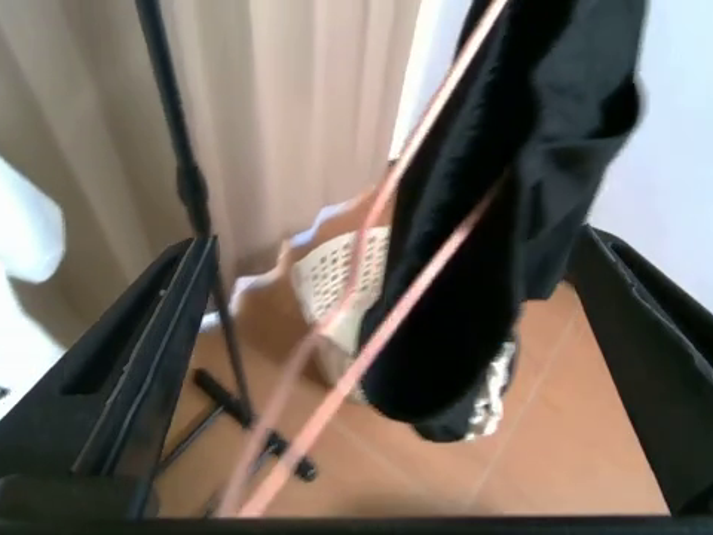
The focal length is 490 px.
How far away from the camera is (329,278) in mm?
1199

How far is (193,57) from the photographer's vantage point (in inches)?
30.46

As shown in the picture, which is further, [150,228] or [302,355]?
[302,355]

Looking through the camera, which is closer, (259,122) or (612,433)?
(259,122)

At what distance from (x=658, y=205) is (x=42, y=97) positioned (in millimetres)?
1244

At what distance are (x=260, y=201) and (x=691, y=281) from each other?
1086 mm

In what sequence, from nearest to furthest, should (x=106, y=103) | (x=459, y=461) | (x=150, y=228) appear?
(x=106, y=103), (x=150, y=228), (x=459, y=461)

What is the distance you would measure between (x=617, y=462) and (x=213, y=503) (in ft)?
3.250

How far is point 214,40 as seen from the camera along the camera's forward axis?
78.2 centimetres

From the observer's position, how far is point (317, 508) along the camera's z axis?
1.064 meters

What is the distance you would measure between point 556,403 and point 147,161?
3.839 feet

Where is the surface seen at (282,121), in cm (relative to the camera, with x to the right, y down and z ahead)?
(-15.4, -30.7, 102.0)

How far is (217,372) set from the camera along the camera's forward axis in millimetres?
1267

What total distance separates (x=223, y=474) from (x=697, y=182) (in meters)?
1.247

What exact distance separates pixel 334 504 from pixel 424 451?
249 mm

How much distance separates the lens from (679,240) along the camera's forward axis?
1171 millimetres

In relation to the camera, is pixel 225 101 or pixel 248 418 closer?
pixel 225 101

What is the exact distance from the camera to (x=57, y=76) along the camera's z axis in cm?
60.9

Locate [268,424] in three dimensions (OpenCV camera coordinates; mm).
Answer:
(-212, 376, 1169)

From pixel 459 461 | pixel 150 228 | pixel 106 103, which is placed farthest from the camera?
pixel 459 461

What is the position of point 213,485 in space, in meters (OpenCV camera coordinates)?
(-0.320, 0.486, 1.084)

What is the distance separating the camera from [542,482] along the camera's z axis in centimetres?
119.0

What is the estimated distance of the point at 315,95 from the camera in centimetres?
104.9
